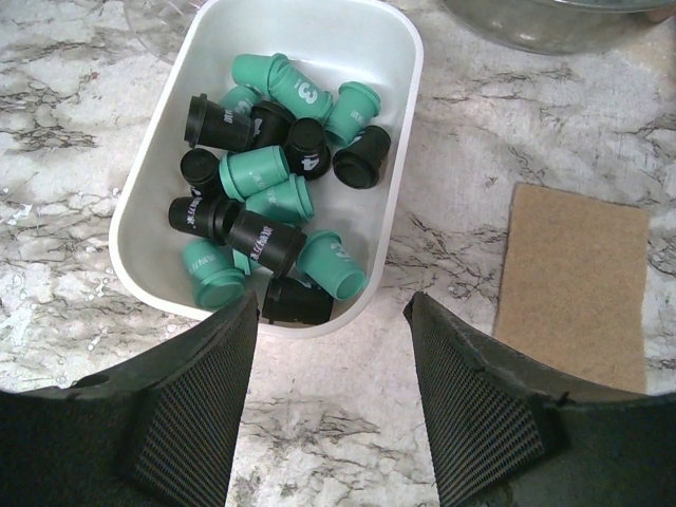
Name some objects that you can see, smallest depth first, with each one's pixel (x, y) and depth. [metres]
black cup: [276, 245]; 0.249 m
teal cup: [245, 174]; 0.263 m
black cup: [288, 300]; 0.264 m
teal cup: [214, 280]; 0.266 m
teal cup: [323, 258]; 0.267 m
black cup: [208, 124]; 0.270 m
black cup: [199, 167]; 0.274 m
black cup: [212, 219]; 0.275 m
teal cup: [289, 202]; 0.281 m
black cup: [307, 153]; 0.283 m
black cup: [273, 123]; 0.287 m
black cup: [359, 165]; 0.293 m
teal cup: [256, 72]; 0.294 m
teal cup: [289, 87]; 0.294 m
white plastic bin: [334, 42]; 0.298 m
brown cardboard square: [574, 277]; 0.299 m
teal cup: [241, 99]; 0.309 m
teal cup: [357, 104]; 0.310 m

